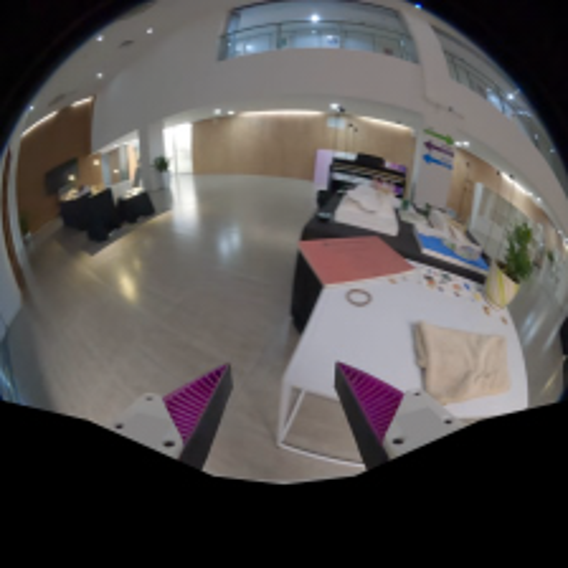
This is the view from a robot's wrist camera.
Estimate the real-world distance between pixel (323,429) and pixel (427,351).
3.0 feet.
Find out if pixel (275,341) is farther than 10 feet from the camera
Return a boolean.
False
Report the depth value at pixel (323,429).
3.4 feet.
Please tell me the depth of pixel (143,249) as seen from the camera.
8.1 feet.
